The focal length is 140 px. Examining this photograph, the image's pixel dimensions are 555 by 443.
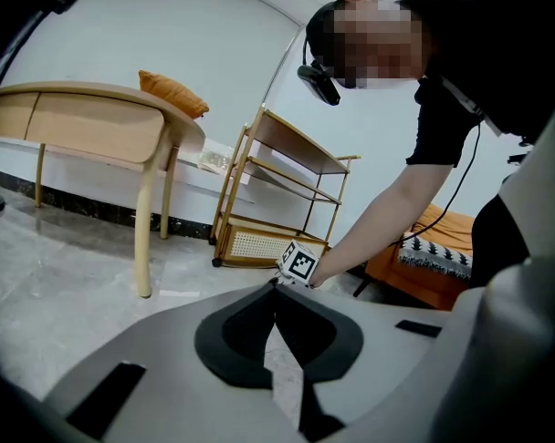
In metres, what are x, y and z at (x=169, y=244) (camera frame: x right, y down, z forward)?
(-0.509, 0.113, 0.549)

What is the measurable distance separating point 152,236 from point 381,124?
217.4 cm

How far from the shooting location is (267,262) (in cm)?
65.3

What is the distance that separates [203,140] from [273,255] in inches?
21.77

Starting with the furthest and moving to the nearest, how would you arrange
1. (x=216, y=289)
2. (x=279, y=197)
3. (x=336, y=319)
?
1. (x=279, y=197)
2. (x=216, y=289)
3. (x=336, y=319)

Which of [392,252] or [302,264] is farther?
[392,252]

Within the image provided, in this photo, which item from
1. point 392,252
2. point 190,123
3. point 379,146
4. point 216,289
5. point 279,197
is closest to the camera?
point 190,123

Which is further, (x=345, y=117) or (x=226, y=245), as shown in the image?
(x=345, y=117)

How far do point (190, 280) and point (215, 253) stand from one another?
0.518ft

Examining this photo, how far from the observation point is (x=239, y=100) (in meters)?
0.814

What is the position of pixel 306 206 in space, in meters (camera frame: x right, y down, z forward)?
(0.236, -0.124, 1.114)

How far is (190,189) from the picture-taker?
2.134 feet

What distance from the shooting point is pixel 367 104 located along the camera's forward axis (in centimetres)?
120.9

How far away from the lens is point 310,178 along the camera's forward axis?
106.8 cm

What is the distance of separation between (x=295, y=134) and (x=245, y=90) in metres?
0.742

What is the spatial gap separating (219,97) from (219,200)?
0.772m

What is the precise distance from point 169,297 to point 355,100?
2.244m

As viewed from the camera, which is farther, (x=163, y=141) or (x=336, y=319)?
(x=163, y=141)

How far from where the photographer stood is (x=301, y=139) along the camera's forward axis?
1.949 feet

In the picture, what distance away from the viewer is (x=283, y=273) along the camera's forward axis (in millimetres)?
313

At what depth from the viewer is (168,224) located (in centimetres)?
63.3

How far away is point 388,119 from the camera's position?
1.046 meters

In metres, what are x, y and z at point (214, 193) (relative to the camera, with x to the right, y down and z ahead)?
(-0.355, -0.155, 0.722)
